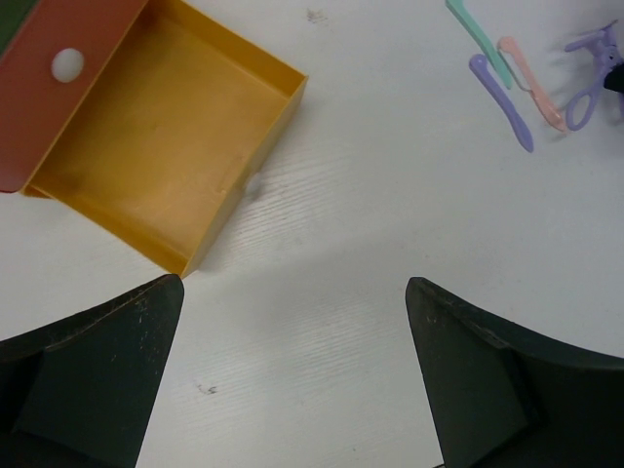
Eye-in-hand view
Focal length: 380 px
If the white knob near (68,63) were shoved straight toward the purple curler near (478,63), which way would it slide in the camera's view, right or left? Right.
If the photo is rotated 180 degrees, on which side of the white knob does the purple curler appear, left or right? Left.
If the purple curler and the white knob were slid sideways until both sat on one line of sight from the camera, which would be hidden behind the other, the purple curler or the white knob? The purple curler.
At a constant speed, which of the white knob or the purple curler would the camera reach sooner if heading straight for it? The white knob.
